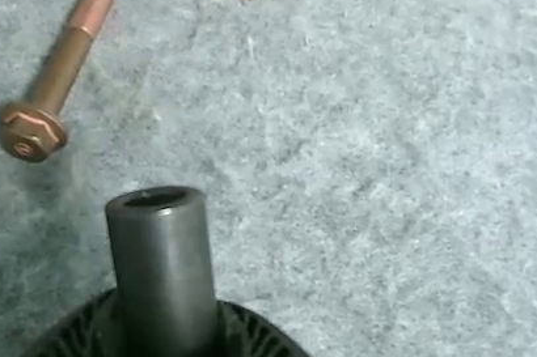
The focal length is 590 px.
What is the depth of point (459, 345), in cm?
18.5
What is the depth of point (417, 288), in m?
0.190
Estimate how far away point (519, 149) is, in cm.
22.5
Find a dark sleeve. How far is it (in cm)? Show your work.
Position in the image: (159, 266)
Opposite edges: (118, 294), (213, 282)
Apparent span = sqrt((213 - 118)^2 + (294 - 282)^2) = 96 px
True span ≈ 1.9 cm
Depth = focal length * true span / apparent span = 590 * 1.9 / 96 = 11.7 cm
